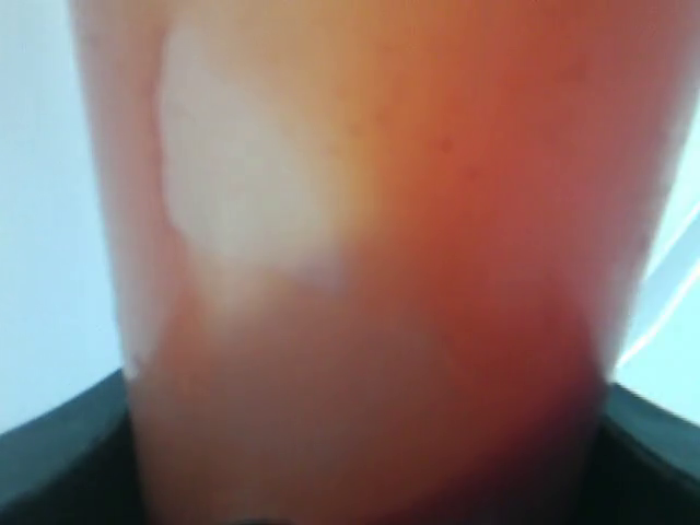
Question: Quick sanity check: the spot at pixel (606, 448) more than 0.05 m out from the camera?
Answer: Yes

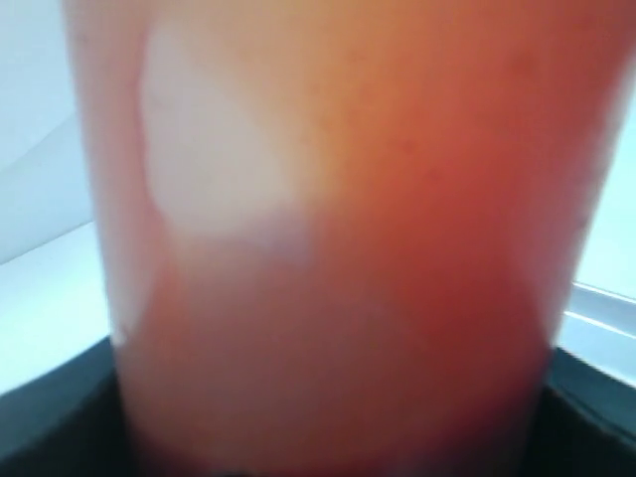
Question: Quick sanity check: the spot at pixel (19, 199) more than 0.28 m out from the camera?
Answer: Yes

